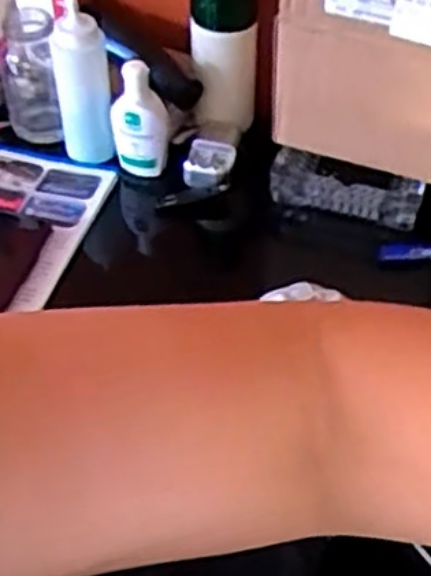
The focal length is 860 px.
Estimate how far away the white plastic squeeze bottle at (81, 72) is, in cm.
88.7
